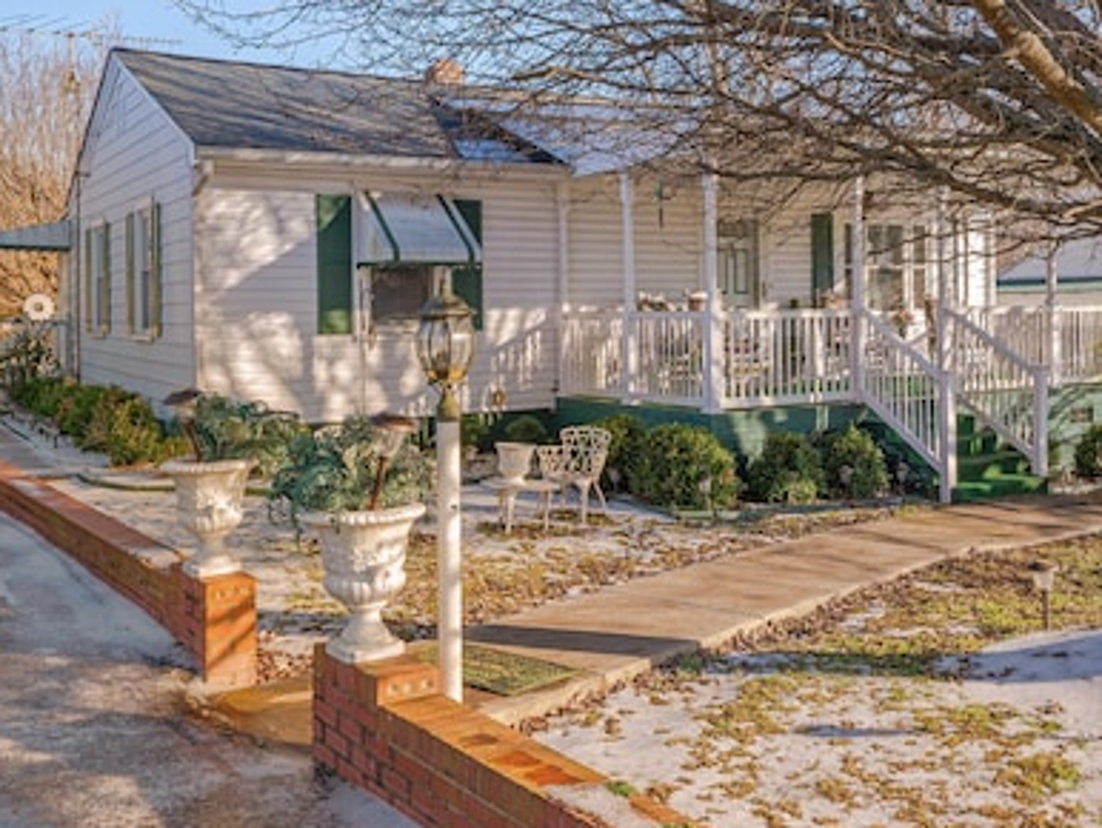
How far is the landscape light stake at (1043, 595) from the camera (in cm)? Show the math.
Edge pixels: (1049, 562), (1043, 629)
Physical span: about 36.7 cm
Span in pixels = sqrt((1049 - 1043)^2 + (629 - 562)^2) = 67 px
Focal length: about 1170 px
Depth = focal length * physical span / span in pixels = 1170 * 36.7 / 67 = 640.9 cm
